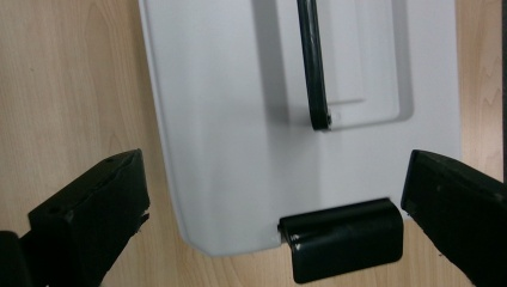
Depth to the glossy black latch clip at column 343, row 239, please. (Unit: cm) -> 13.9cm
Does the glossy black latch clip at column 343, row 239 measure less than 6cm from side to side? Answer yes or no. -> yes
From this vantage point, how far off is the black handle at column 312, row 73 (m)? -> 0.127m
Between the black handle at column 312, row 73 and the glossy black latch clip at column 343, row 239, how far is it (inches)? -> 3.5in
